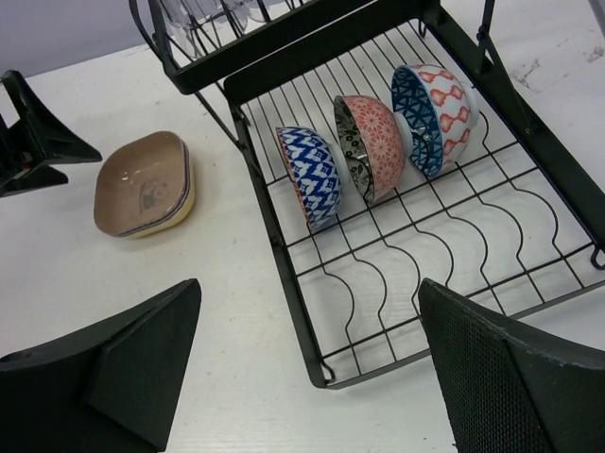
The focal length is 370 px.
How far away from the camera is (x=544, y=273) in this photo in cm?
34.5

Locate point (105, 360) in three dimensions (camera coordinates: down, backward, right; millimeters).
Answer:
(29, -82, -46)

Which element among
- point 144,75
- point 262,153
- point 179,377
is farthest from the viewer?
point 144,75

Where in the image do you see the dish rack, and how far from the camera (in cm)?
(281,265), 38.4 cm

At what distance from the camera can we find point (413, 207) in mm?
410

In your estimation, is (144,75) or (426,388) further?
(144,75)

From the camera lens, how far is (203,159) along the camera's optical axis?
534mm

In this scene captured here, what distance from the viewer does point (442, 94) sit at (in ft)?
1.060

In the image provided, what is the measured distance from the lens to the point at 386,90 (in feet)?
1.578

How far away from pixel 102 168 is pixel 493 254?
20.38 inches

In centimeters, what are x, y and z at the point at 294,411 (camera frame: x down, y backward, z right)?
(18.1, -37.3, -1.6)

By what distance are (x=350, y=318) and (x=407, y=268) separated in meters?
0.079

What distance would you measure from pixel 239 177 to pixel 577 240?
38.8 centimetres

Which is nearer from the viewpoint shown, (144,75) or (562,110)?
(562,110)

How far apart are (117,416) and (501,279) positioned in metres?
0.355

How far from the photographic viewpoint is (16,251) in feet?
1.892

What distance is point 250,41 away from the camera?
233 mm

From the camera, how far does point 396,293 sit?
0.382 metres
